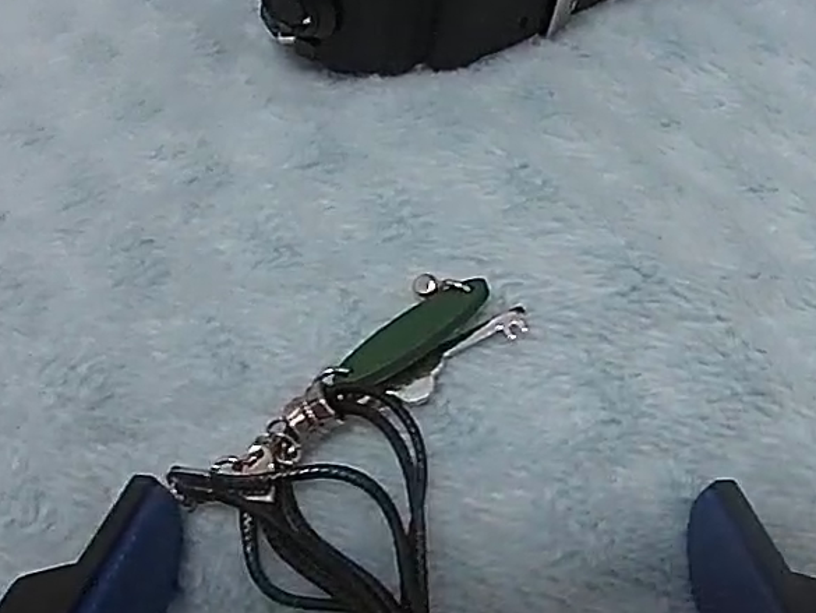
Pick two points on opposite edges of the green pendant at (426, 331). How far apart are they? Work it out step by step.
Real size: about 2.6 cm
Endpoints: (343, 389), (489, 288)
Size in the image = sqrt((489 - 343)^2 + (389 - 288)^2) = 178 px
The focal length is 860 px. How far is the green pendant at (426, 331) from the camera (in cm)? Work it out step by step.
Distance = focal length * real size / size in the image = 860 * 2.6 / 178 = 12.6 cm
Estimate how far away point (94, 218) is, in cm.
14.0
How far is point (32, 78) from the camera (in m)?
0.161
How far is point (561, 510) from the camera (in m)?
0.112
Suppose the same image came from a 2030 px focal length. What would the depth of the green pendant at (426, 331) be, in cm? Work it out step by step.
Distance = focal length * real size / size in the image = 2030 * 2.6 / 178 = 29.7 cm
